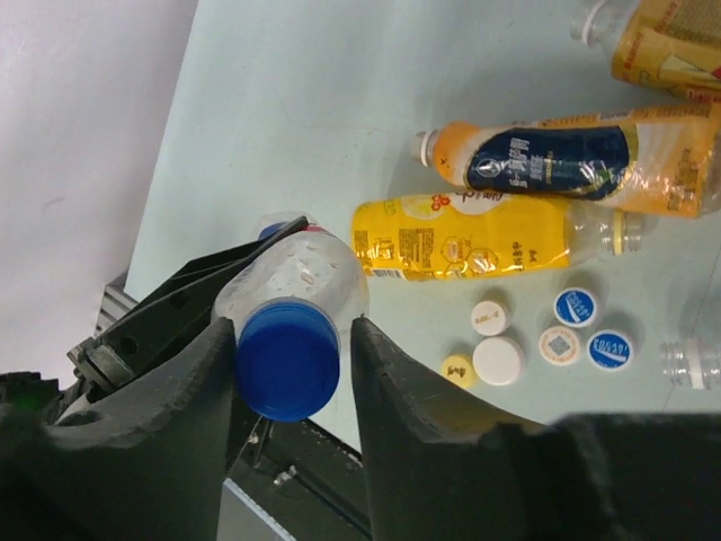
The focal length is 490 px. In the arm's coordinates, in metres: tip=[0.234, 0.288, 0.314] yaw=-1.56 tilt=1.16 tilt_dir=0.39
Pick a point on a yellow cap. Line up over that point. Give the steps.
Yellow cap: at (454, 365)
Spot straight below the gripper: (292, 329)
Error right in the image ≈ -0.075 m, after correcting for the viewing angle (in raw pixels, the point is right of the landing spot)
Error up in the image ≈ -0.027 m
Image right, in the arm's axes = (cos(yaw), sin(yaw)) = (cos(-1.56), sin(-1.56)) = (0.011, -1.000)
Image up, in the arm's axes = (-sin(yaw), cos(yaw)) = (1.000, 0.011)
Move = error right * image right + error up * image up = -0.075 * (0.011, -1.000) + (-0.027) * (1.000, 0.011) = (-0.028, 0.075) m
Goal = tip + move = (0.234, 0.288) + (-0.028, 0.075) = (0.206, 0.363) m
Distance to move = sqrt((-0.028)^2 + 0.075^2) = 0.080 m
Lined up to begin with (within 0.02 m)? 0.080 >= 0.02, so no
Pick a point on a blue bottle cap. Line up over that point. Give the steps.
Blue bottle cap: at (288, 352)
Spot straight below the gripper: (292, 329)
Error right in the image ≈ 0.007 m
Error up in the image ≈ -0.007 m
Image right, in the arm's axes = (cos(yaw), sin(yaw)) = (cos(-1.56), sin(-1.56)) = (0.011, -1.000)
Image up, in the arm's axes = (-sin(yaw), cos(yaw)) = (1.000, 0.011)
Move = error right * image right + error up * image up = 0.007 * (0.011, -1.000) + (-0.007) * (1.000, 0.011) = (-0.007, -0.007) m
Goal = tip + move = (0.234, 0.288) + (-0.007, -0.007) = (0.227, 0.281) m
Distance to move = sqrt((-0.007)^2 + (-0.007)^2) = 0.010 m
Lined up to begin with (within 0.02 m)? 0.010 < 0.02, so yes
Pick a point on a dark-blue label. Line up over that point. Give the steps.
Dark-blue label: at (563, 162)
Spot straight below the gripper: (292, 329)
Error right in the image ≈ 0.029 m
Error up in the image ≈ 0.116 m
Image right, in the arm's axes = (cos(yaw), sin(yaw)) = (cos(-1.56), sin(-1.56)) = (0.011, -1.000)
Image up, in the arm's axes = (-sin(yaw), cos(yaw)) = (1.000, 0.011)
Move = error right * image right + error up * image up = 0.029 * (0.011, -1.000) + 0.116 * (1.000, 0.011) = (0.116, -0.028) m
Goal = tip + move = (0.234, 0.288) + (0.116, -0.028) = (0.350, 0.260) m
Distance to move = sqrt(0.116^2 + (-0.028)^2) = 0.119 m
Lined up to begin with (within 0.02 m)? 0.119 >= 0.02, so no
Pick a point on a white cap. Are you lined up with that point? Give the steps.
White cap: at (498, 354)
Spot straight below the gripper: (292, 329)
Error right in the image ≈ -0.038 m, after correcting for the viewing angle (in raw pixels, the point is right of the landing spot)
Error up in the image ≈ -0.018 m
Image right, in the arm's axes = (cos(yaw), sin(yaw)) = (cos(-1.56), sin(-1.56)) = (0.011, -1.000)
Image up, in the arm's axes = (-sin(yaw), cos(yaw)) = (1.000, 0.011)
Move = error right * image right + error up * image up = -0.038 * (0.011, -1.000) + (-0.018) * (1.000, 0.011) = (-0.018, 0.038) m
Goal = tip + move = (0.234, 0.288) + (-0.018, 0.038) = (0.216, 0.326) m
Distance to move = sqrt((-0.018)^2 + 0.038^2) = 0.042 m
Lined up (within 0.02 m)? 0.042 >= 0.02, so no
